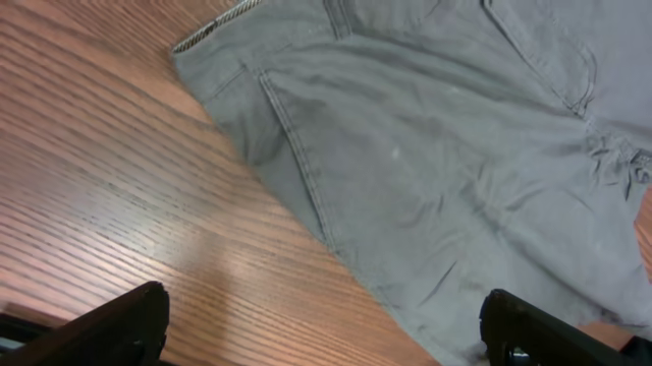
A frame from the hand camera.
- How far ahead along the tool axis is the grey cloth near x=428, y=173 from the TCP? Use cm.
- About 19.5 centimeters
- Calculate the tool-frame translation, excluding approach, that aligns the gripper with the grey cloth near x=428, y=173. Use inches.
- Right 3.5 inches, then down 1.9 inches
